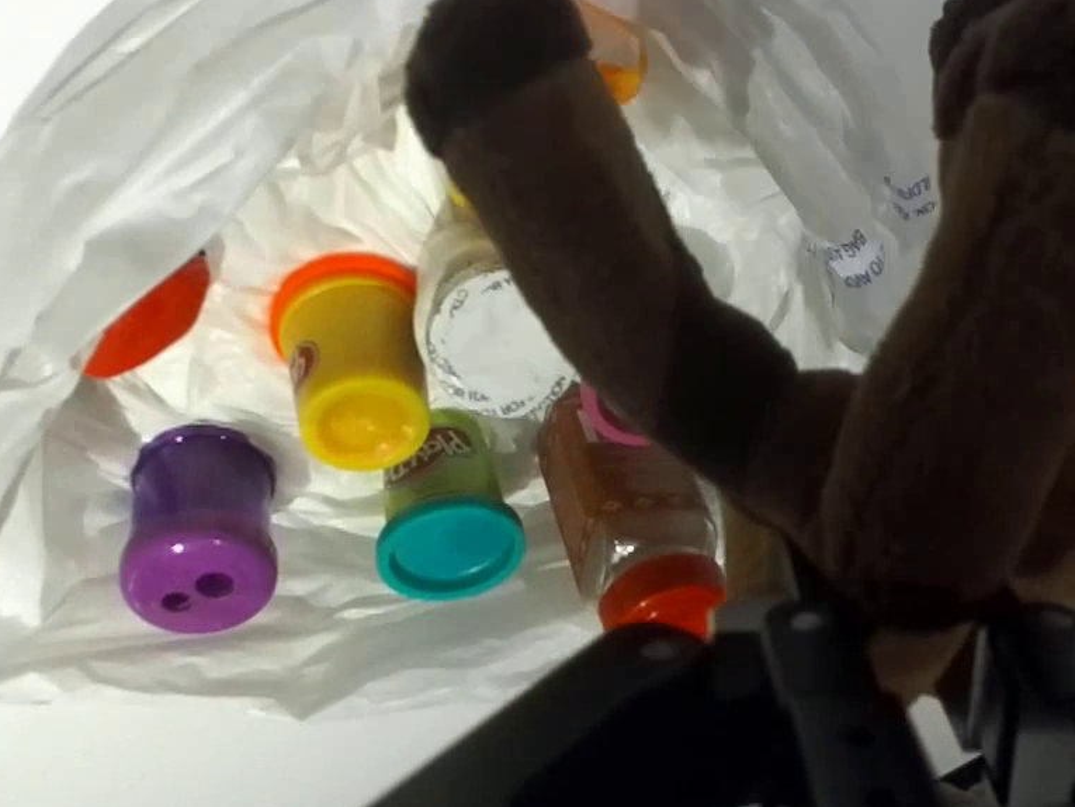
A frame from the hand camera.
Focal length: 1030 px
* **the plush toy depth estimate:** 0.125 metres.
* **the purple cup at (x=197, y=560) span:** 0.070 metres.
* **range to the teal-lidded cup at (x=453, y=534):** 0.351 metres.
